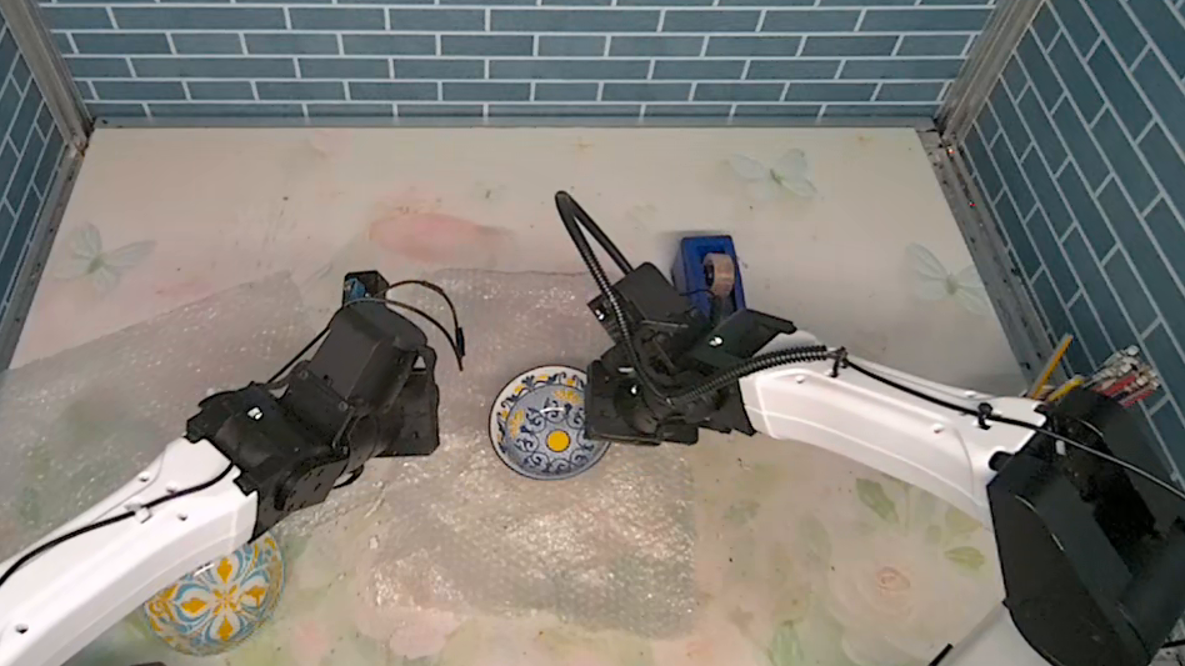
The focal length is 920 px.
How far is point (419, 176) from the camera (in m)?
1.183
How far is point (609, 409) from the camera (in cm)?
80.3
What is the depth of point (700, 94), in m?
1.244
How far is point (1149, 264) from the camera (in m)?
0.913
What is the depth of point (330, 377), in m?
0.612
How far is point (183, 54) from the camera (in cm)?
118.7
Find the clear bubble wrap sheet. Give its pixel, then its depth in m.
(81, 387), 0.981 m
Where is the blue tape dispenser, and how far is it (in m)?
(694, 250), 1.025 m
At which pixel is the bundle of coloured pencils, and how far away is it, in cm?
(1049, 386), 85.4 cm
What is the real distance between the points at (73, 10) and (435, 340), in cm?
74.5
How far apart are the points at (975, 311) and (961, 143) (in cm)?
31.7
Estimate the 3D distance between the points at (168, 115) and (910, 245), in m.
0.983
